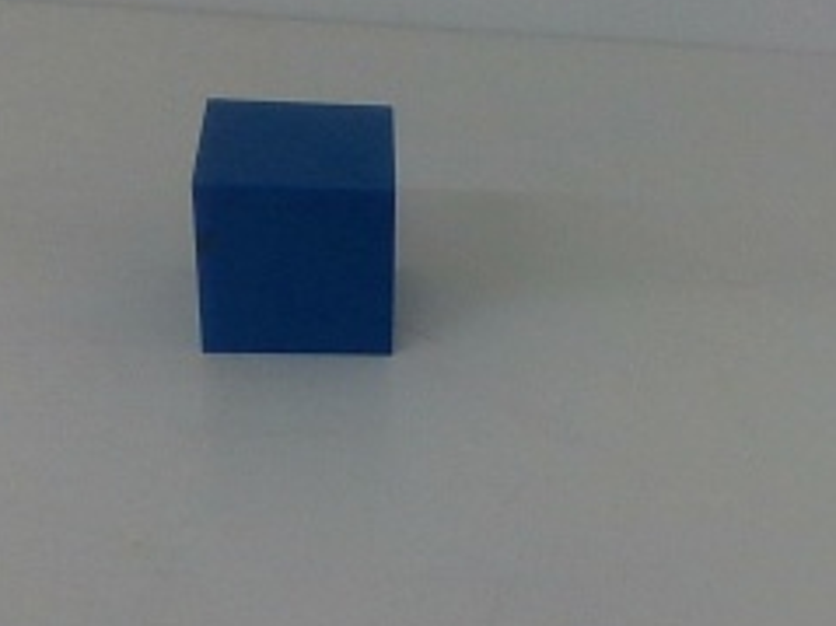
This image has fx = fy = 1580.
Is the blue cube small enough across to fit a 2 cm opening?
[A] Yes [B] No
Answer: B
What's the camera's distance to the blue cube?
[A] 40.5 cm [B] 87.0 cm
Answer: A
